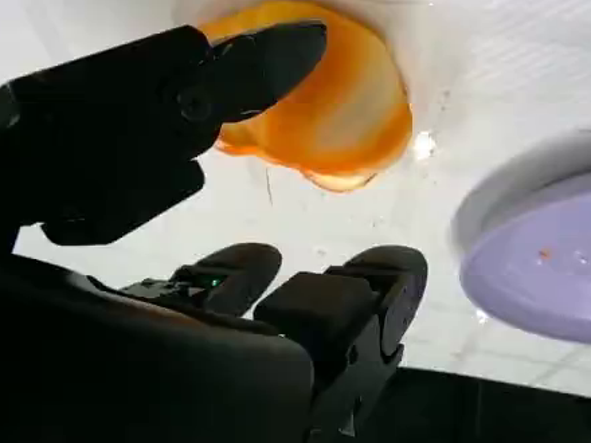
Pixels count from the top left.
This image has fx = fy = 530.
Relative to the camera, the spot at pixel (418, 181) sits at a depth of 28 centimetres.
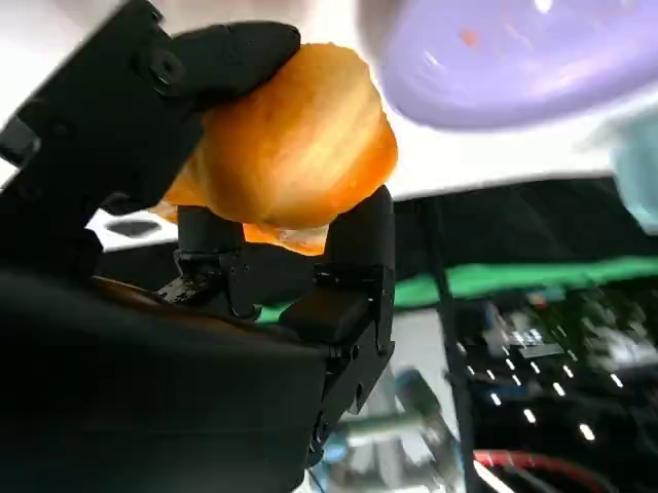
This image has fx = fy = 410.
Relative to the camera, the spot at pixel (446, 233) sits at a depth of 79 centimetres.
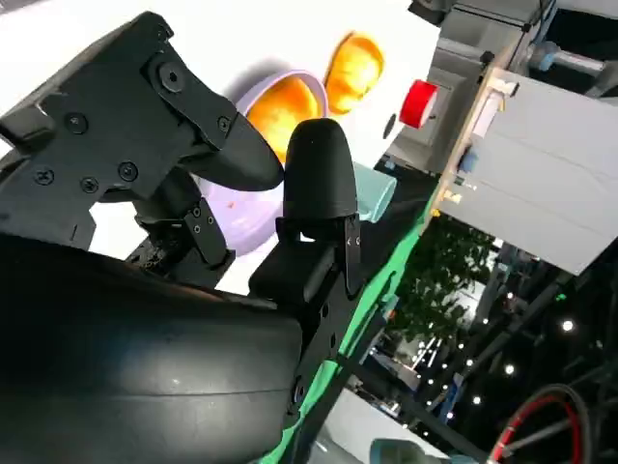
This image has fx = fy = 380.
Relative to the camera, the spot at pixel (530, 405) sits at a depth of 435 centimetres.
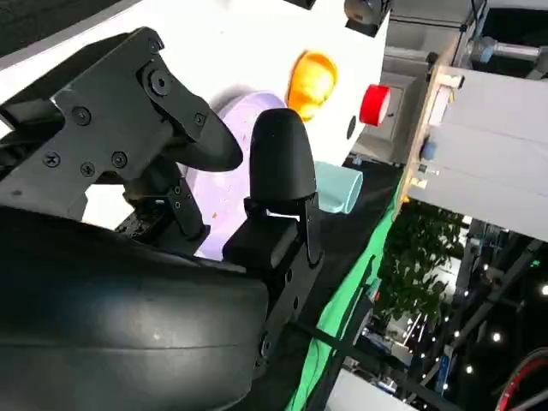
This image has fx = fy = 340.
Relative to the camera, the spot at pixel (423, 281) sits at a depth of 397 centimetres.
